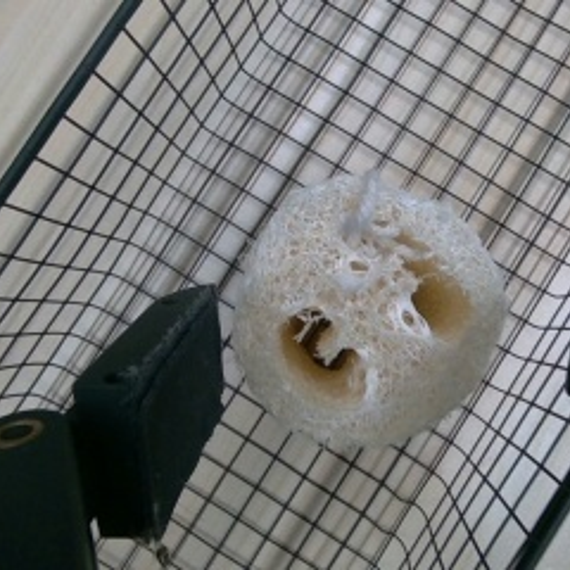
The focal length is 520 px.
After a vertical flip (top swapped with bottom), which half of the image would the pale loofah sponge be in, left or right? right
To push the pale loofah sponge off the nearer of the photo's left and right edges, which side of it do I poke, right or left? left
